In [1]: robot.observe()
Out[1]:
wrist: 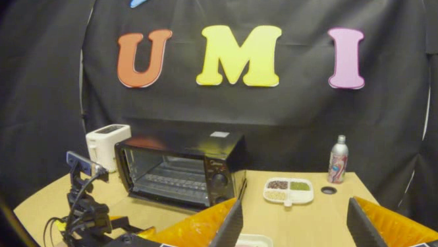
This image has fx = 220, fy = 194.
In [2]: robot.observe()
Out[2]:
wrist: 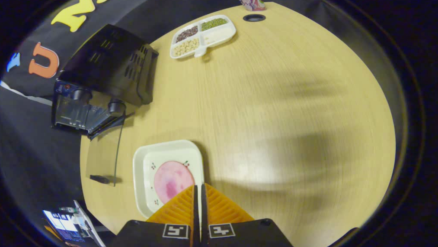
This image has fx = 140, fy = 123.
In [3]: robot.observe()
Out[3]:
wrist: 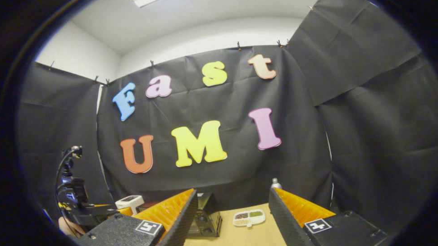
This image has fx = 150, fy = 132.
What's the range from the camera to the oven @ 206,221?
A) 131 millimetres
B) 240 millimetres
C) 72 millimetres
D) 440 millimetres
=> D)
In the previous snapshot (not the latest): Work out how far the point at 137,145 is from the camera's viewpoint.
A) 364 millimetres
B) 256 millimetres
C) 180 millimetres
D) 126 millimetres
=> B)
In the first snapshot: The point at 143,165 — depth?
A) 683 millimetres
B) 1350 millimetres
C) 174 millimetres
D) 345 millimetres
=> A)
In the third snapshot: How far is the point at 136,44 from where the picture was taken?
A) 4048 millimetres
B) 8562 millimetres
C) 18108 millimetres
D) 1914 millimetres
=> D)
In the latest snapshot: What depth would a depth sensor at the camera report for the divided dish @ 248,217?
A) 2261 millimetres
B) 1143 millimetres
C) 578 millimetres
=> C)
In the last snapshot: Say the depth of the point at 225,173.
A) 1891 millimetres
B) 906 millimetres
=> B)
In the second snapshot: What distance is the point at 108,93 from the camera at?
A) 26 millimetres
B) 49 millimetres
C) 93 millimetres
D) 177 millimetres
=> D)
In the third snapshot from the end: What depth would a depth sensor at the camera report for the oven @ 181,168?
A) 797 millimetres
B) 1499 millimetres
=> A)
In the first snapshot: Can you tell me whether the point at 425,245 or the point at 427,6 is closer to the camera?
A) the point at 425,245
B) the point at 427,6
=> A)
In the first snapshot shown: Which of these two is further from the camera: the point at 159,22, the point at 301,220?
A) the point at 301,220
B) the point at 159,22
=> B)
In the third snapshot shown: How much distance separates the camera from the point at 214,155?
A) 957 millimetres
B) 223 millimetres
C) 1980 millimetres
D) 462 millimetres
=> A)
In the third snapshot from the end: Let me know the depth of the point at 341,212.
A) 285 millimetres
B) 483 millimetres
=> B)
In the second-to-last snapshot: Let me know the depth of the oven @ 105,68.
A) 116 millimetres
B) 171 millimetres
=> B)
